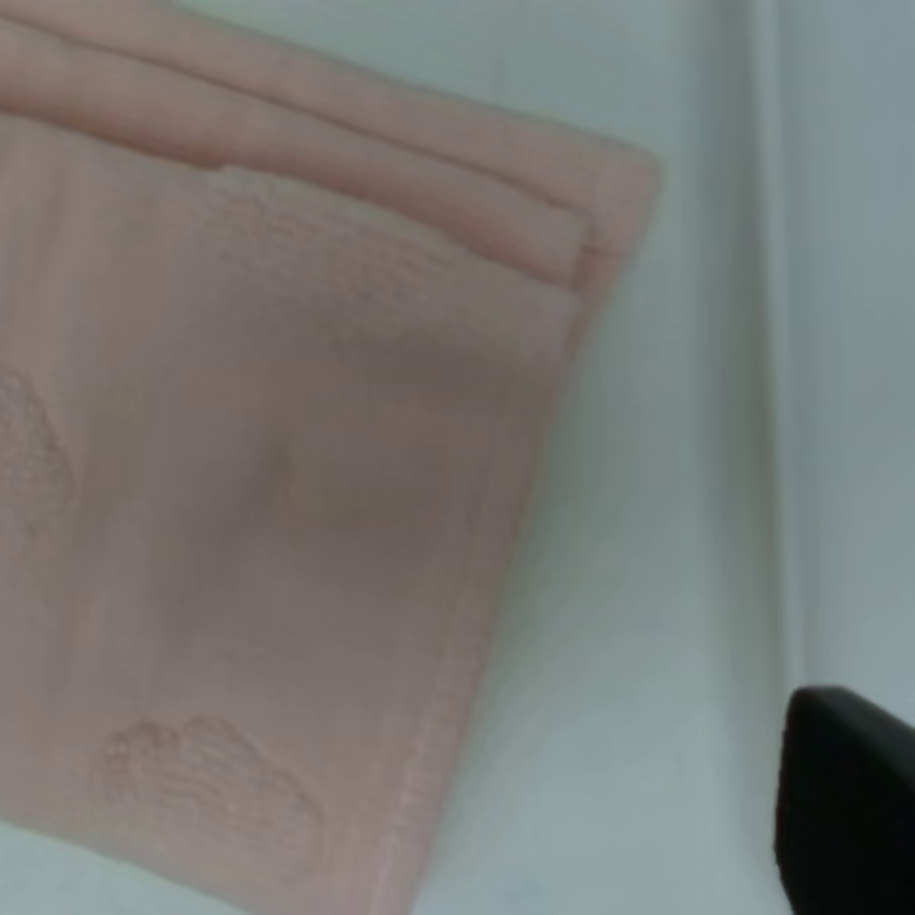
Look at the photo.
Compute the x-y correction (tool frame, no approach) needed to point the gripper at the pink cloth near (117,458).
Left by 2.9 cm; up by 0.8 cm
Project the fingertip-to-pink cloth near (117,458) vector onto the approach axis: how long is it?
Approx. 6.1 cm
